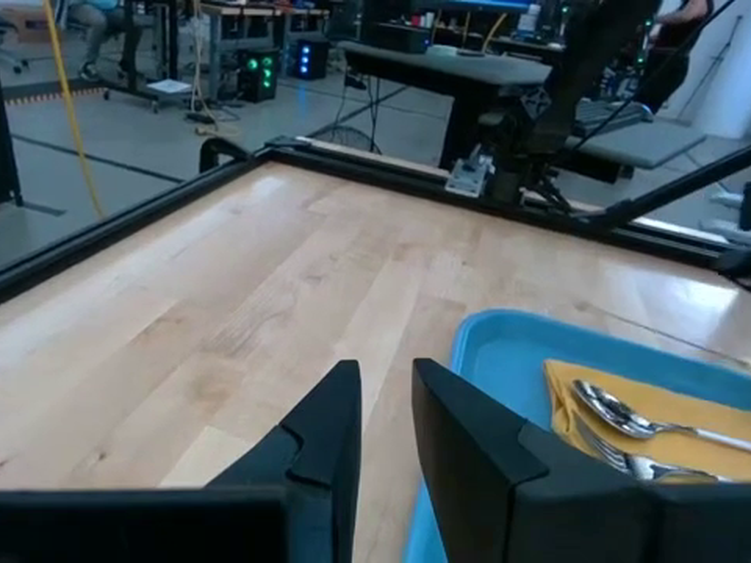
my fingertips and the spoon at (614,412): how far apart (cm)? Roughly is fine.
Answer:
33cm
how much to nudge the hand left or right for the yellow napkin at (662,405)
I need it in cm. Roughly is fine.
Answer:
25cm to the right
Wrist camera view: which way, up or down, to aim the gripper at the yellow napkin at (662,405)?
Answer:
down
Along the tool's pointing axis, how far past the tip is the yellow napkin at (662,405) (cm)? Roughly is fine.
Answer:
25cm
